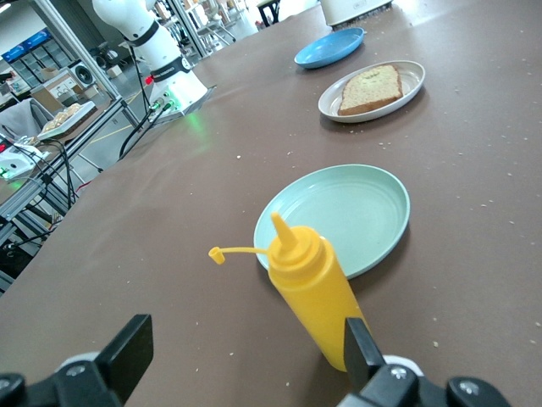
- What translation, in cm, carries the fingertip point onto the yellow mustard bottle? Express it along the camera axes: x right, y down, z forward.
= (3.7, 0.0, 4.8)
